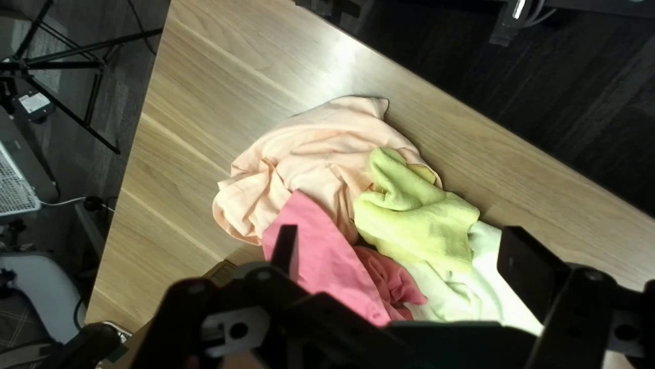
Looking through the camera, the spot at pixel <365, 301> is about 466 millimeters away.
The camera is separated from the spot at pixel <174, 28> by 568 millimeters.
Relative to the camera, the spot at pixel <100, 342> sits at a depth of 827 millimeters.
The range from the camera to the yellow-green cloth @ <419, 221> is 449 millimeters.
The z-distance from the camera to the pink cloth @ <322, 246> is 514 millimeters.
From the viewpoint of this photo, the spot at pixel <131, 35> is 1327 millimeters away.
